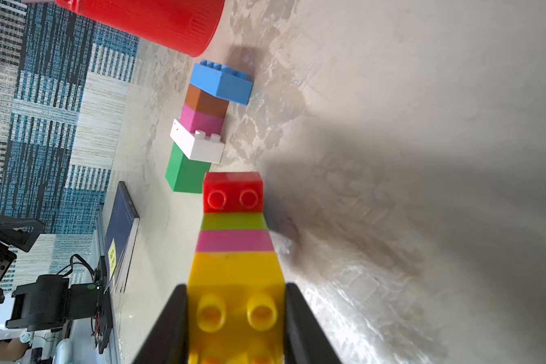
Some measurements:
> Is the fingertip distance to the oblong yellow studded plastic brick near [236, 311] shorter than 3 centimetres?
Yes
